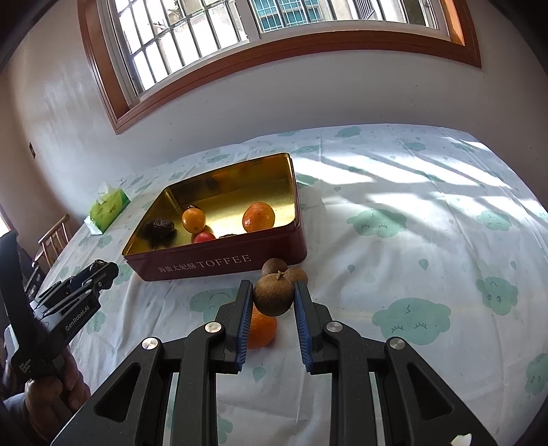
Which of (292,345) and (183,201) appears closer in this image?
(292,345)

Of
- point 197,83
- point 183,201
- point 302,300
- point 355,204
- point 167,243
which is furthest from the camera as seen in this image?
point 197,83

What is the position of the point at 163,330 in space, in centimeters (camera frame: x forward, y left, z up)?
(18.9, 11.8, -10.4)

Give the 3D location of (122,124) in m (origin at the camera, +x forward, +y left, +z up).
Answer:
(0.709, 0.708, 0.514)

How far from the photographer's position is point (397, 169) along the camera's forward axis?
0.29 metres

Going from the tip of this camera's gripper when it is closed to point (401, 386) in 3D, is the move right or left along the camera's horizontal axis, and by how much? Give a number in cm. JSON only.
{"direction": "right", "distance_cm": 3.8}

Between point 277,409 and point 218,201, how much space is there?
0.31 meters

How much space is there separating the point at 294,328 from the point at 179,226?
255 mm

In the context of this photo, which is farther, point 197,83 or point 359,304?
point 197,83

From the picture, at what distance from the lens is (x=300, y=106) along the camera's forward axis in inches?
22.30

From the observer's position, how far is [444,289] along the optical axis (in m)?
0.14

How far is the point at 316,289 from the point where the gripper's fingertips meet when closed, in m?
0.07

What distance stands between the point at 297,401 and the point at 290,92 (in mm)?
698

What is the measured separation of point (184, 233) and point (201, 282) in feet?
0.38

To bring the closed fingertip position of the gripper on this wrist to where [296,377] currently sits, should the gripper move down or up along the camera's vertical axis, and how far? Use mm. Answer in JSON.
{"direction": "down", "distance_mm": 71}

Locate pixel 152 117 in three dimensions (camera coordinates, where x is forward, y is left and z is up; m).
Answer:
(0.678, 0.505, 0.487)

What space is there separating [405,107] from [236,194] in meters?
0.58

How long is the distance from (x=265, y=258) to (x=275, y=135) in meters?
0.43

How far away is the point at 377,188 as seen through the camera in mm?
267

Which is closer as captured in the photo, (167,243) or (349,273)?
(349,273)

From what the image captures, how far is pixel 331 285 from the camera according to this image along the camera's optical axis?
18.3 centimetres

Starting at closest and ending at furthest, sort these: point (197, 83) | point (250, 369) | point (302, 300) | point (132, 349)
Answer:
point (302, 300)
point (250, 369)
point (132, 349)
point (197, 83)

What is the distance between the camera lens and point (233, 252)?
204mm

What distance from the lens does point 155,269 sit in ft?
0.76

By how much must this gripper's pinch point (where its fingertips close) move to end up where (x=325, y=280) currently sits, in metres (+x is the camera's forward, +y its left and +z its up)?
(0.060, -0.048, -0.007)

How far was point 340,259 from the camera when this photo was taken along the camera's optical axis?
0.658 ft

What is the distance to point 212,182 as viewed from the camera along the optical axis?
13.66 inches
